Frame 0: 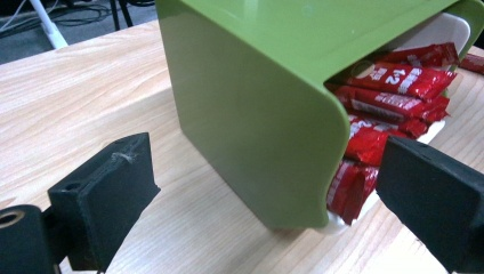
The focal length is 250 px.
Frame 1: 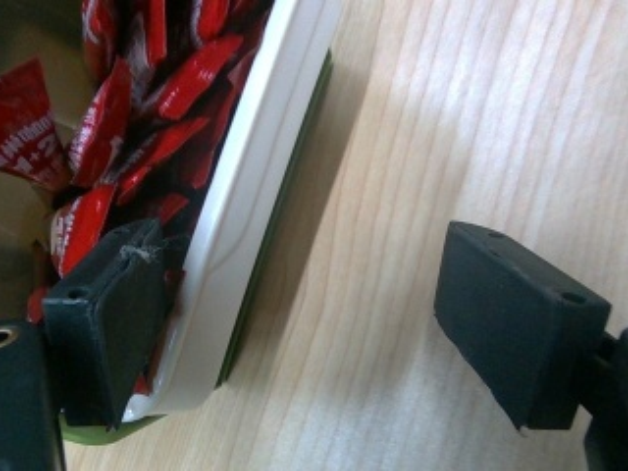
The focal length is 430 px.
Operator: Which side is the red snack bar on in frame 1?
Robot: left
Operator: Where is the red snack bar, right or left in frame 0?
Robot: right
